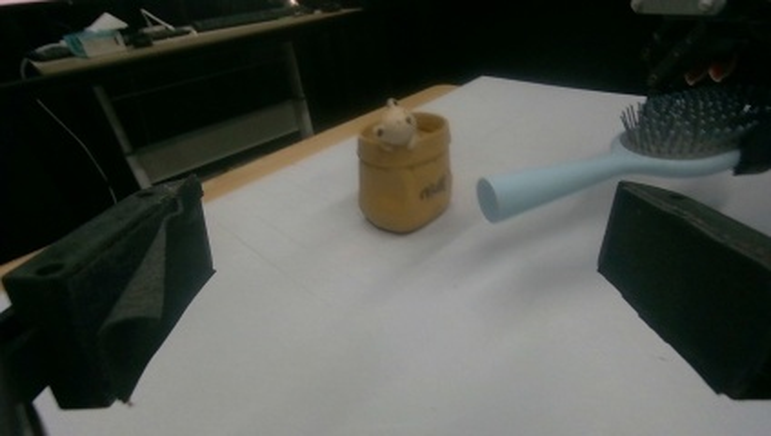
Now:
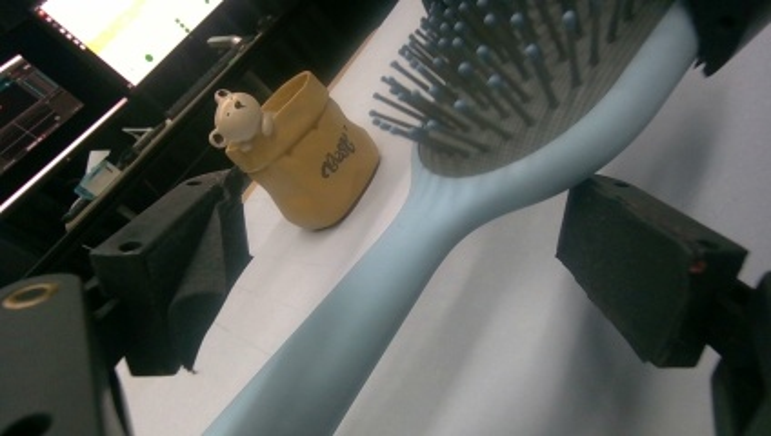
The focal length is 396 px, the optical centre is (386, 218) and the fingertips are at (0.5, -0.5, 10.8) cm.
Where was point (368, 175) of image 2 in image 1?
[439, 211]
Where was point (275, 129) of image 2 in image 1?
[415, 148]
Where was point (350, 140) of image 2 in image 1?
[445, 181]
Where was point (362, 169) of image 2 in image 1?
[440, 206]
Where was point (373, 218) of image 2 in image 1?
[438, 246]
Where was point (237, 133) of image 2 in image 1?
[393, 136]
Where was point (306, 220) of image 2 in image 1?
[383, 218]
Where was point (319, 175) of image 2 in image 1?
[418, 194]
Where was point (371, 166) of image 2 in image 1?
[444, 206]
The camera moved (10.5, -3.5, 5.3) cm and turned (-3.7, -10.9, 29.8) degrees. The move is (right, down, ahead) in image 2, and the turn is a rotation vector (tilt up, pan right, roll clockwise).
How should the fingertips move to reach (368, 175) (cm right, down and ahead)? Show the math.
Same point in image 1: (439, 211)
Lens distortion: small
Corrected for the turn = (439, 211) rotated by (3.7, 10.9, -29.8) degrees = (498, 139)
Parallax in x = 498 - 368 = 130 px
Pixels from centre = 498 - 386 = 112 px
Depth = (focal length · move right - pixels from centre · move ahead) / parallax = (396 · 10.5 - 112 · 5.3) / 130 = (4158 - 593.6) / 130 = 3564.4 / 130 = 27.4 cm
Right of the camera = (x - centre x) · depth / focal length = (368 - 386) · 27.4 / 396 = -1.2 cm
Down from the camera = (y - centre y) · depth / focal length = (175 - 218) · 27.4 / 396 = -3.0 cm
Offset = (right, down, depth) - fingertips = (-1.2, -3.0, 27.4) - (0.5, -0.5, 10.8) = (-1.7, -2.5, 16.6) cm
Would the fingertips close on that exact spot? no
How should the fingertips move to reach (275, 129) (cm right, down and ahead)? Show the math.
Same point in image 1: (415, 148)
Lens distortion: small
Corrected for the turn = (415, 148) rotated by (3.7, 10.9, -29.8) degrees = (443, 95)
Parallax in x = 443 - 275 = 168 px
Pixels from centre = 443 - 386 = 57 px
Depth = (focal length · move right - pixels from centre · move ahead) / parallax = (396 · 10.5 - 57 · 5.3) / 168 = (4158 - 302.1) / 168 = 3855.9 / 168 = 23.0 cm
Right of the camera = (x - centre x) · depth / focal length = (275 - 386) · 23.0 / 396 = -6.4 cm
Down from the camera = (y - centre y) · depth / focal length = (129 - 218) · 23.0 / 396 = -5.2 cm
Offset = (right, down, depth) - fingertips = (-6.4, -5.2, 23.0) - (0.5, -0.5, 10.8) = (-6.9, -4.7, 12.2) cm
Would the fingertips close on that exact spot? no
